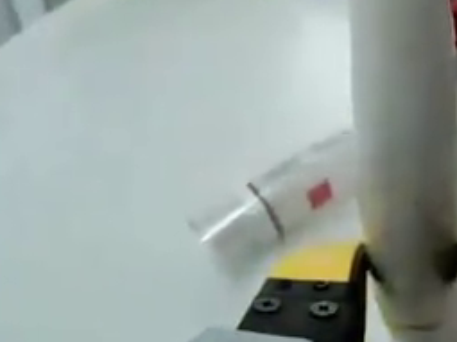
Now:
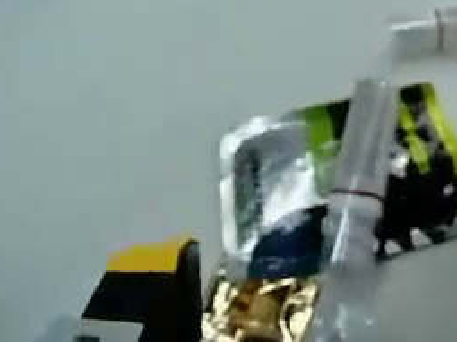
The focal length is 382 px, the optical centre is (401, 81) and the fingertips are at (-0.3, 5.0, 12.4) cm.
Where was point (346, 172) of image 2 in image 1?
out of view
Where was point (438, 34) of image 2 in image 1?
[268, 216]
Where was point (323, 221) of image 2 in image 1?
out of view
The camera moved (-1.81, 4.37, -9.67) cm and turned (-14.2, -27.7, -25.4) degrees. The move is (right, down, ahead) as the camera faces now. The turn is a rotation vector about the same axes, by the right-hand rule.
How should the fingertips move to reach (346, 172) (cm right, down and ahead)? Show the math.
In image 1: out of view, so can't triangulate
Depth by eye ≈ 19.9 cm
Right of the camera ≈ -2.9 cm
Down from the camera ≈ 4.9 cm
From the fingertips = (right, down, depth) - fingertips = (-2.9, 4.9, 19.9) - (-0.3, 5.0, 12.4) = (-2.6, -0.1, 7.5) cm
Would closing now pinch that exact spot? no
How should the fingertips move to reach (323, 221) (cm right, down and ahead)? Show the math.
In image 1: out of view, so can't triangulate
Depth by eye ≈ 20.6 cm
Right of the camera ≈ -4.5 cm
Down from the camera ≈ 8.0 cm
From the fingertips = (right, down, depth) - fingertips = (-4.5, 8.0, 20.6) - (-0.3, 5.0, 12.4) = (-4.2, 3.0, 8.2) cm
Would closing now pinch that exact spot? no
